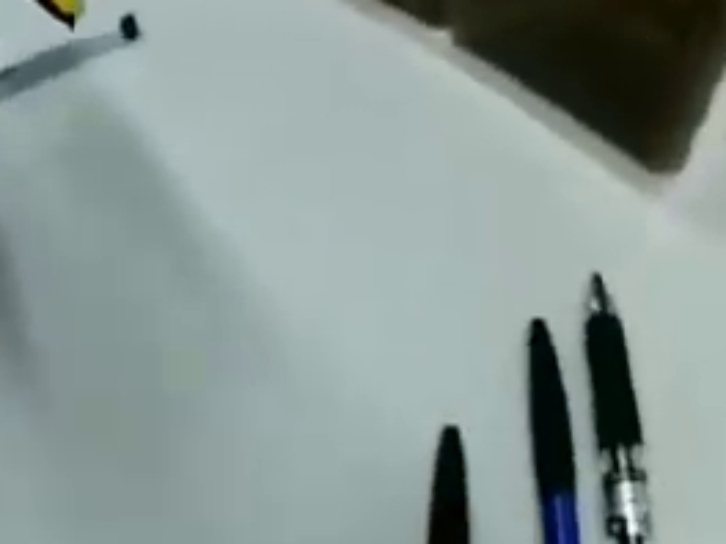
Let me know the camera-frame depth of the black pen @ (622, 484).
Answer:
~120 millimeters
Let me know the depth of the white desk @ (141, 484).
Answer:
~137 millimeters
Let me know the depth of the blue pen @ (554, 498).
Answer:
~121 millimeters
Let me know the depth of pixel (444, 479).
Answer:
~131 millimeters
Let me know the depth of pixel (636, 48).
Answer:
~158 millimeters
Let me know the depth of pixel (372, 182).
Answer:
~195 millimeters
